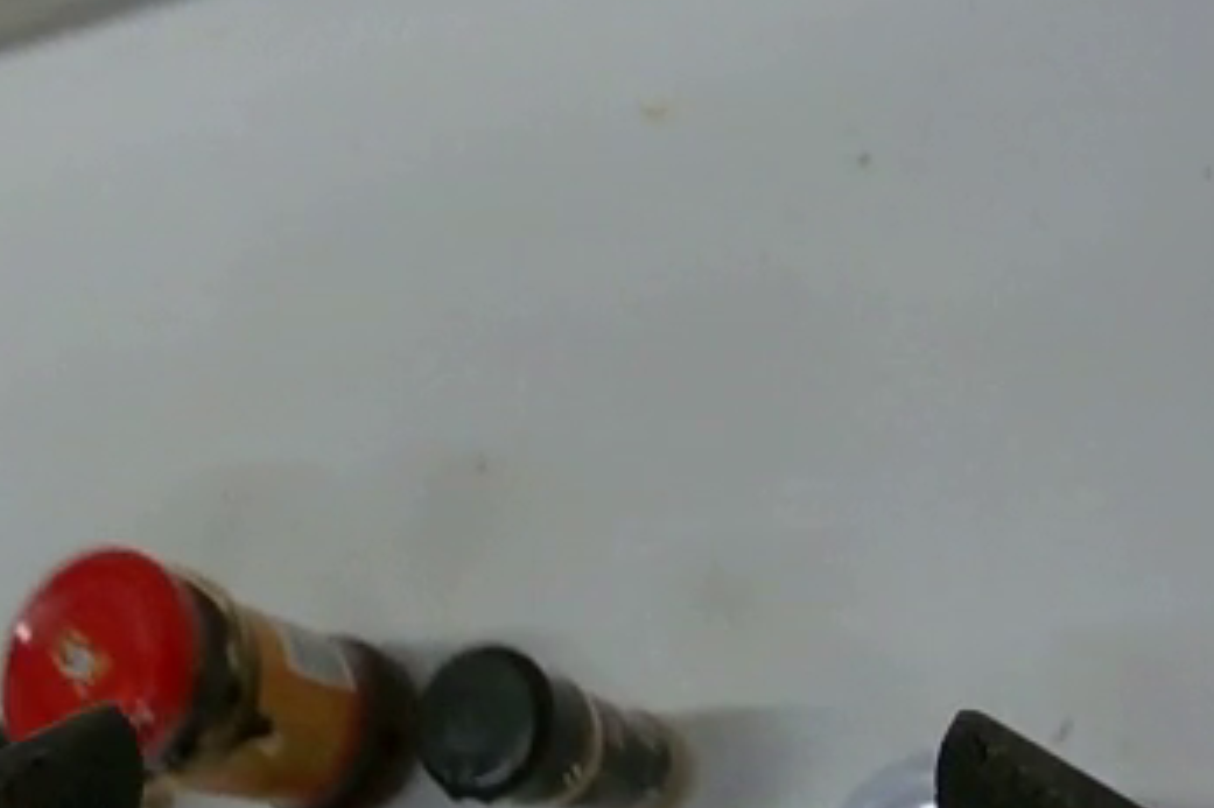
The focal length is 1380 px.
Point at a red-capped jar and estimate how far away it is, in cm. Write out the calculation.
Pixel: (250, 704)
Endpoints: (185, 784), (239, 603)
Span in pixels = sqrt((239 - 185)^2 + (784 - 603)^2) = 189 px
Physical span: about 5.4 cm
Depth = focal length * physical span / span in pixels = 1380 * 5.4 / 189 = 39.4 cm
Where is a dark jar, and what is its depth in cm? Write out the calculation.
Pixel: (512, 732)
Endpoints: (541, 807), (564, 680)
Span in pixels = sqrt((564 - 541)^2 + (807 - 680)^2) = 129 px
Physical span: about 3.4 cm
Depth = focal length * physical span / span in pixels = 1380 * 3.4 / 129 = 36.4 cm
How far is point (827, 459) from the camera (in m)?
0.444
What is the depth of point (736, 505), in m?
0.453
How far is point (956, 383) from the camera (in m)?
0.433
